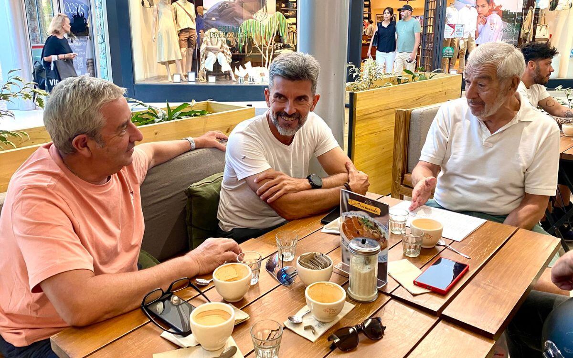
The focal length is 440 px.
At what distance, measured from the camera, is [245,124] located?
230cm

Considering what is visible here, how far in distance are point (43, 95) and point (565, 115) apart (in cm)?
440

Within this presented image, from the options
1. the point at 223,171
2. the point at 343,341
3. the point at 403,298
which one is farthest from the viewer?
the point at 223,171

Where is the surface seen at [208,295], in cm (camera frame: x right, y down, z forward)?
(-25, 37, 141)

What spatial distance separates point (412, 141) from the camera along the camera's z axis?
12.1 ft

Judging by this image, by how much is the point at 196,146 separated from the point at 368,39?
10771 millimetres

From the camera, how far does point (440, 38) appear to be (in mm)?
9742

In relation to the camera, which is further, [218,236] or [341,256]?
[218,236]

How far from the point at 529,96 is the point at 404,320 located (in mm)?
3648

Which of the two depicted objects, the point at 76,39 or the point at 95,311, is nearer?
the point at 95,311

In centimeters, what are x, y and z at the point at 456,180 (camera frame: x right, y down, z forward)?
(98, 1, 252)

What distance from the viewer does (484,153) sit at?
240 cm

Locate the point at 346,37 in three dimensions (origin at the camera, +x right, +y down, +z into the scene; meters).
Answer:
(0.43, -1.02, 3.17)

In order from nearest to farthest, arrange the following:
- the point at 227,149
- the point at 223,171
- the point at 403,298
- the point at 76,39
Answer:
the point at 403,298 < the point at 227,149 < the point at 223,171 < the point at 76,39

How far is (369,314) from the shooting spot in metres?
1.30

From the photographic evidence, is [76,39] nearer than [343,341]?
No

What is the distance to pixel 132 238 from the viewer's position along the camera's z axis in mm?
1736

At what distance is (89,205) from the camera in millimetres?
1532

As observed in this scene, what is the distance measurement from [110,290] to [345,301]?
2.33ft

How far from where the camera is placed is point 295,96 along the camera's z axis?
2.19m

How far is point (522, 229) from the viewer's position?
1946mm

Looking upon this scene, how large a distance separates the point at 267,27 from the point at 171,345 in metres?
8.24

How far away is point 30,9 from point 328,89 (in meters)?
7.44
